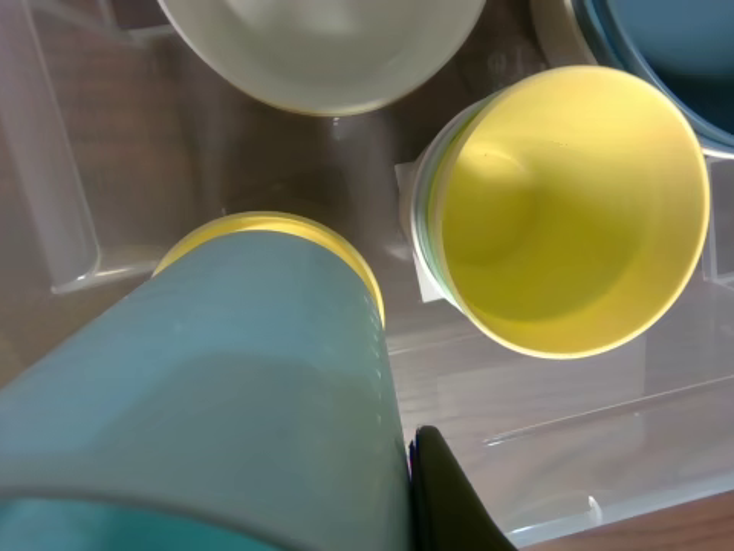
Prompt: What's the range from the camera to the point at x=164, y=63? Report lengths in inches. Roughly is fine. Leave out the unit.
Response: 9

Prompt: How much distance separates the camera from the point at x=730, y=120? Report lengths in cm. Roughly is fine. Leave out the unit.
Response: 20

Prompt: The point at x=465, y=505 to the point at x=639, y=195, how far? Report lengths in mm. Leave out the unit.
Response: 126

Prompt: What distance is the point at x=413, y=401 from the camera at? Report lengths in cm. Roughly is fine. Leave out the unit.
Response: 27

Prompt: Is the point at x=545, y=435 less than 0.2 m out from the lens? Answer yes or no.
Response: No.

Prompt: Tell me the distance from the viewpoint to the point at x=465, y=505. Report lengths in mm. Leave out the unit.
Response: 64

